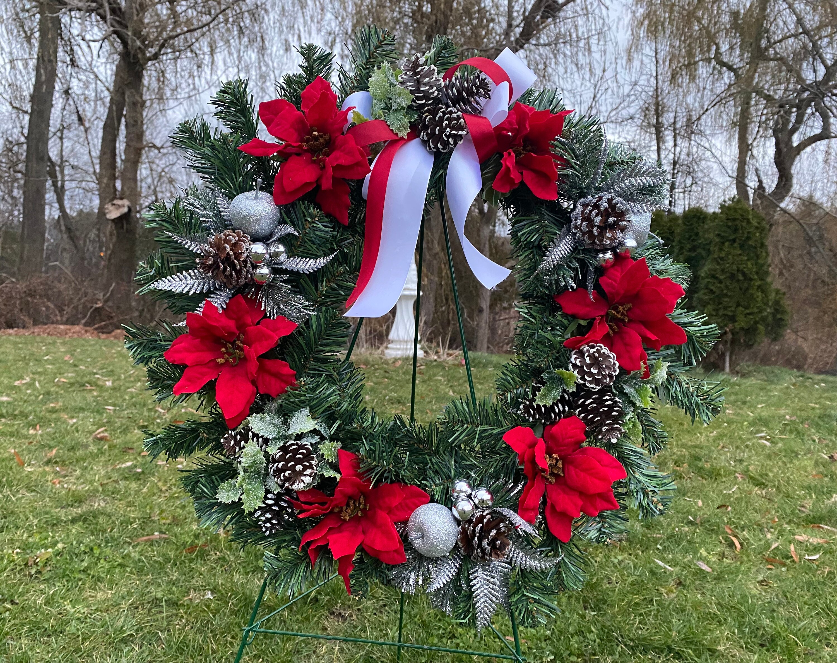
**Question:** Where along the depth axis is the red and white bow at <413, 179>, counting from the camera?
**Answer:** Depth: 68.6cm.

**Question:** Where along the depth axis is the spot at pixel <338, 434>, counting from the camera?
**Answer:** Depth: 68.4cm.

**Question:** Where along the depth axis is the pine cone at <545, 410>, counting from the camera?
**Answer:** Depth: 70.1cm.

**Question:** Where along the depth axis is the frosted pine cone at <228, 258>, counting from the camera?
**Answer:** Depth: 64.7cm.

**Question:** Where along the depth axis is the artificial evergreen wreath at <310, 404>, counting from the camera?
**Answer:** Depth: 65.8cm.

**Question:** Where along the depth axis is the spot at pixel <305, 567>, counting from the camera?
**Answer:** Depth: 65.9cm.

